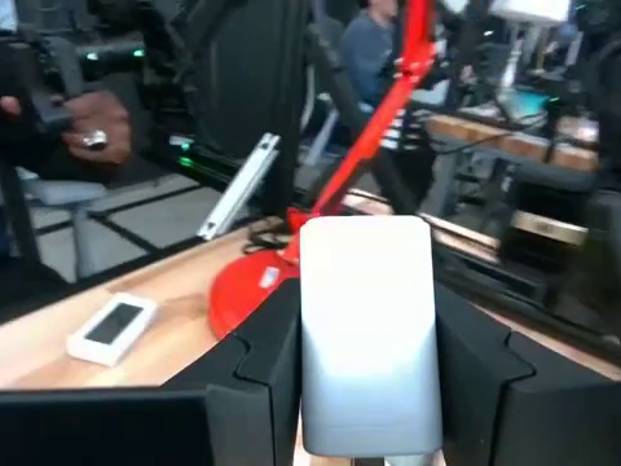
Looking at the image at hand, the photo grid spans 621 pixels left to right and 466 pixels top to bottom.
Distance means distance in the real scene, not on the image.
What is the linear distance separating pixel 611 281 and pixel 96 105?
0.531 meters

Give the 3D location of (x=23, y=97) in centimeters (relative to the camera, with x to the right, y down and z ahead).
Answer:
(-30.6, -14.4, 45.8)

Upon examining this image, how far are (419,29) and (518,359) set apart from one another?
386 millimetres

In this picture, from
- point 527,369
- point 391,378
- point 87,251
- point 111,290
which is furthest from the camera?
point 87,251

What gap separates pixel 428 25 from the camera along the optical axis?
38.2 centimetres

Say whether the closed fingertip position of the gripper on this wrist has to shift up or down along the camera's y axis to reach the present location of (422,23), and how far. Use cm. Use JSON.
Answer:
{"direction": "up", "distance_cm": 20.9}

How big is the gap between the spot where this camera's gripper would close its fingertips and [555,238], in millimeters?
152

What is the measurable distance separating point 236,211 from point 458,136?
110.9 centimetres

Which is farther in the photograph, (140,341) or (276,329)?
(140,341)

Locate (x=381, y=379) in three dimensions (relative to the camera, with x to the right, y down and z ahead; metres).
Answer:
(0.014, 0.028, 0.081)

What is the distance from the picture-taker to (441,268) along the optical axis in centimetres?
44.9

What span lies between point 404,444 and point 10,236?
0.789 m

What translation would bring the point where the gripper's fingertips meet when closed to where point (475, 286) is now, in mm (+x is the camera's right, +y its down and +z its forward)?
(156, 38, 322)

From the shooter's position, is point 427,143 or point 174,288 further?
point 427,143

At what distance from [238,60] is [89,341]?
43.4 centimetres

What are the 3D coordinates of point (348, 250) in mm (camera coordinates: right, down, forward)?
(8, 4, 86)

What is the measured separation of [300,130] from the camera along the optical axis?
1.689 ft

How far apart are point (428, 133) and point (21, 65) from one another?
125.5cm

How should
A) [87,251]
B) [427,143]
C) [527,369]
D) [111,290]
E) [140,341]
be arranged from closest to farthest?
[527,369], [140,341], [111,290], [87,251], [427,143]

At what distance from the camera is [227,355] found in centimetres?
6.8

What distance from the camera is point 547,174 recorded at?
204mm

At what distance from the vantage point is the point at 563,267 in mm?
215

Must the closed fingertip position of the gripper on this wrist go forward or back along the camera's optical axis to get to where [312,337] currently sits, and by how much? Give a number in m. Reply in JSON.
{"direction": "back", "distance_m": 0.024}

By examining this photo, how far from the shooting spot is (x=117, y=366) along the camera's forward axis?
0.308m

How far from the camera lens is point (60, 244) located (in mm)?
1674

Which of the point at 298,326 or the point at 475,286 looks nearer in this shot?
the point at 298,326

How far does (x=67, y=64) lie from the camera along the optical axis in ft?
1.501
